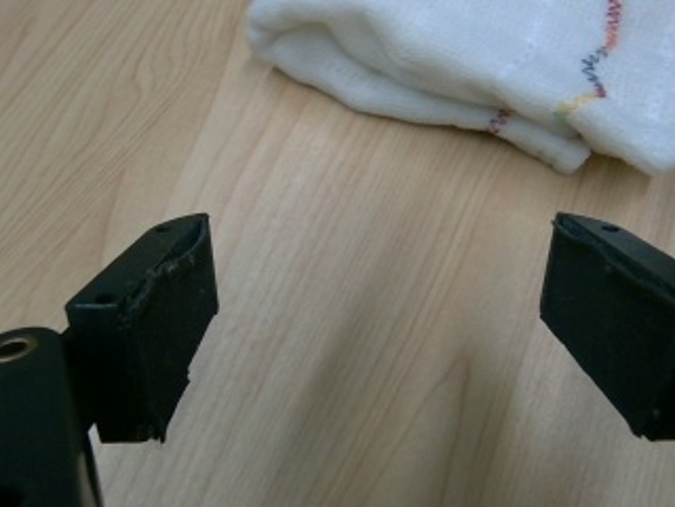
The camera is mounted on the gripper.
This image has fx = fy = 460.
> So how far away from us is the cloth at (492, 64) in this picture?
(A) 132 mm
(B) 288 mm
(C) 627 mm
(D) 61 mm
A
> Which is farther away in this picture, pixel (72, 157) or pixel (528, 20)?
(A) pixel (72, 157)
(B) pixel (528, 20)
A
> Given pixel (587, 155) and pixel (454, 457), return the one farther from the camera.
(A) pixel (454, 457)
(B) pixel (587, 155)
B
